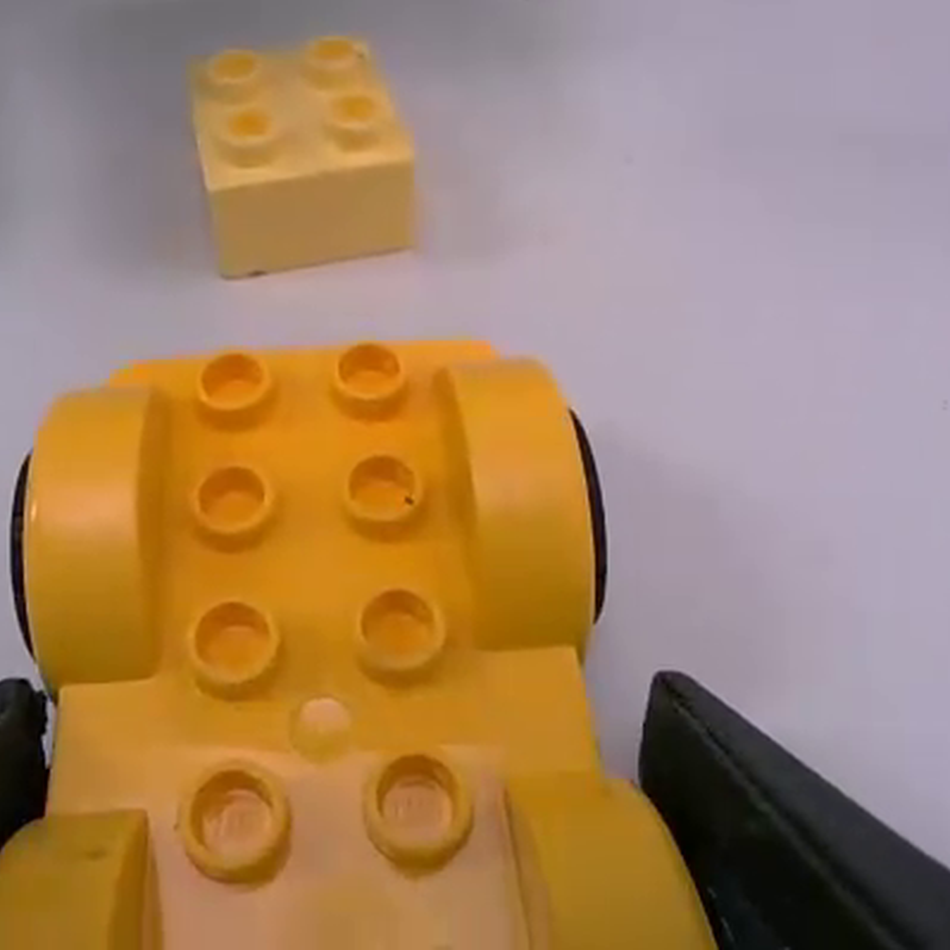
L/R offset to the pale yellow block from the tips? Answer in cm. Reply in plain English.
I'd say 0.5 cm left.
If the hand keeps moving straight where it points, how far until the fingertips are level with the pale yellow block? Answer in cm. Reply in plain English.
Approx. 7.4 cm.
